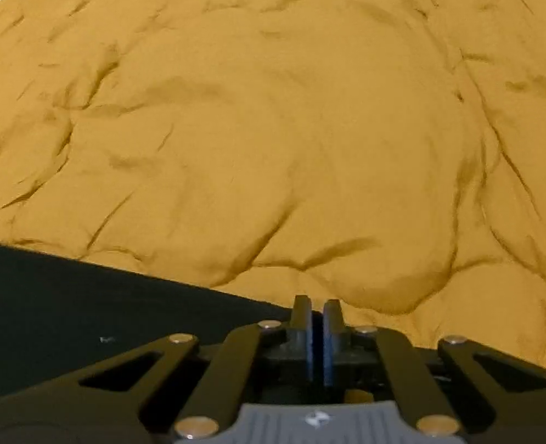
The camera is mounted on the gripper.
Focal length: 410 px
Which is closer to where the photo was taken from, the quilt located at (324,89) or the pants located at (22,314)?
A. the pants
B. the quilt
A. the pants
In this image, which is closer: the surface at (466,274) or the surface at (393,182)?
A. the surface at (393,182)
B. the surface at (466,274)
B. the surface at (466,274)
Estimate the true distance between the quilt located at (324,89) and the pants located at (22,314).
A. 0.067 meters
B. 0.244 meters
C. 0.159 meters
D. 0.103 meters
B. 0.244 meters
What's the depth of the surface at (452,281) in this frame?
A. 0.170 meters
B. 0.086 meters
A. 0.170 meters
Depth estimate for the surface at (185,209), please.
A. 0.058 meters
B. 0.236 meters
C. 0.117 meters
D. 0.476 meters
B. 0.236 meters
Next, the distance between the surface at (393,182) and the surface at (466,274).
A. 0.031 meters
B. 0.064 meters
B. 0.064 meters
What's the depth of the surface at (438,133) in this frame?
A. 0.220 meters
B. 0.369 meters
A. 0.220 meters
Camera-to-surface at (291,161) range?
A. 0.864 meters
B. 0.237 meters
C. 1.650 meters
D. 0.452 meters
B. 0.237 meters
